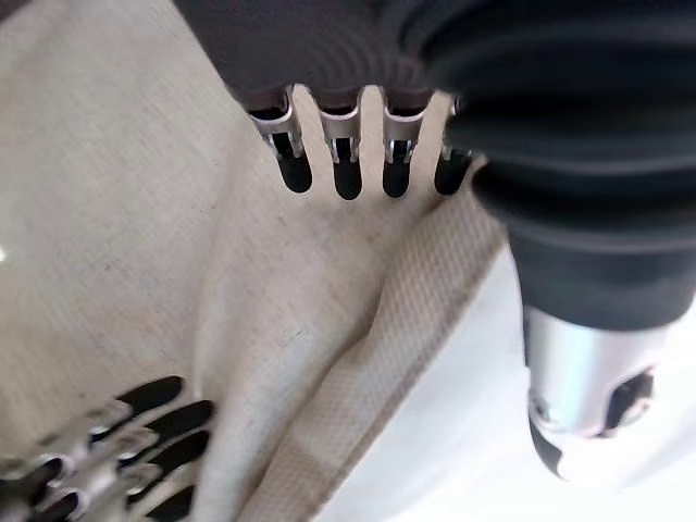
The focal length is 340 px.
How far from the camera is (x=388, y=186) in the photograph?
171 millimetres

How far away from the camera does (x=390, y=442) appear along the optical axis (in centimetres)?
15.0

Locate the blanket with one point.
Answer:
(143,250)

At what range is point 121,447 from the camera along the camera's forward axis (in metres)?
0.172

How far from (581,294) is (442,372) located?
0.084m

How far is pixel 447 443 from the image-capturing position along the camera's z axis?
15.9cm

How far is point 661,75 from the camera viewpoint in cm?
4.2

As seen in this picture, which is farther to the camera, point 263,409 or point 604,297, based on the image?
point 263,409

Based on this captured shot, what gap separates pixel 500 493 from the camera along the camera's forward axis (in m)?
0.170

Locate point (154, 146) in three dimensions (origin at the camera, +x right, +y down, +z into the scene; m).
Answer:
(-0.145, -0.097, 0.247)

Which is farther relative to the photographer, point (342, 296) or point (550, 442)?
point (342, 296)

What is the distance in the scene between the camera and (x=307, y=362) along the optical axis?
177mm

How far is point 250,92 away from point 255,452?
0.168m

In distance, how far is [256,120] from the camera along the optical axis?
118 mm

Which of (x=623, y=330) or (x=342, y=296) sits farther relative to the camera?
(x=342, y=296)

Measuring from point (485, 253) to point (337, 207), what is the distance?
0.092 meters

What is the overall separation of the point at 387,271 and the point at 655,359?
111 mm

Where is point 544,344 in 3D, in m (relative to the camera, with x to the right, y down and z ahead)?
(0.046, 0.015, 0.083)
